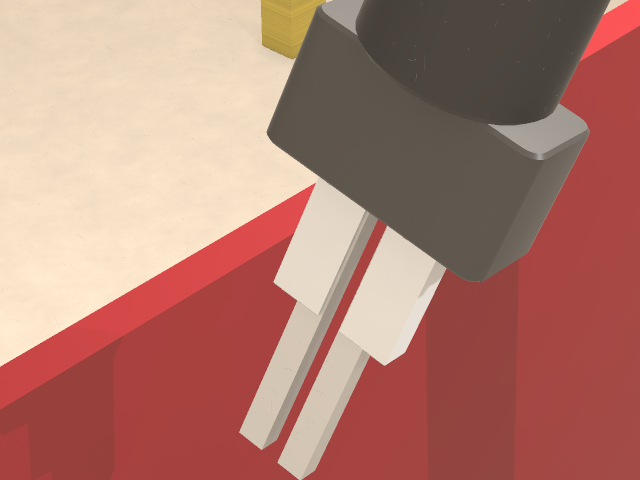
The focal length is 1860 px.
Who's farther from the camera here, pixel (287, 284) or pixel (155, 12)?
pixel (155, 12)

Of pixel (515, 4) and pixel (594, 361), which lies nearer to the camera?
pixel (515, 4)

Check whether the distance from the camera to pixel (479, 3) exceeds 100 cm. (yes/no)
no

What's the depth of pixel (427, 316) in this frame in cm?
88 cm

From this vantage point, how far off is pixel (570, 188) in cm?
94 cm

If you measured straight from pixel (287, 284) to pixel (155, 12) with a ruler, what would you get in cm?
279 cm

